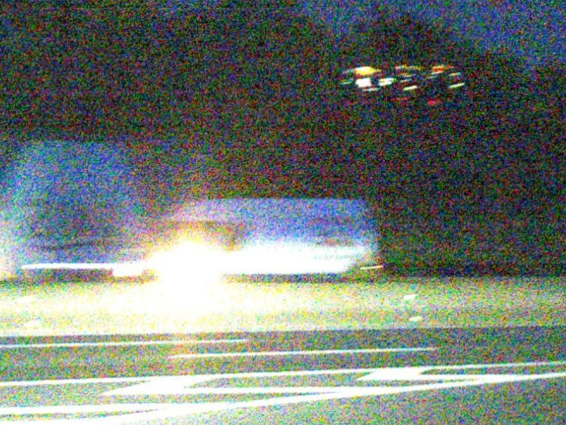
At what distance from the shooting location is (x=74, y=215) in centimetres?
6615

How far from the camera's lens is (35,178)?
65255 mm

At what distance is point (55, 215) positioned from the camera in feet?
216

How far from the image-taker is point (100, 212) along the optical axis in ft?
219

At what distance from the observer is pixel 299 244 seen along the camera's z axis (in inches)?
2579

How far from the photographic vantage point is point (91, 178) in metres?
66.6
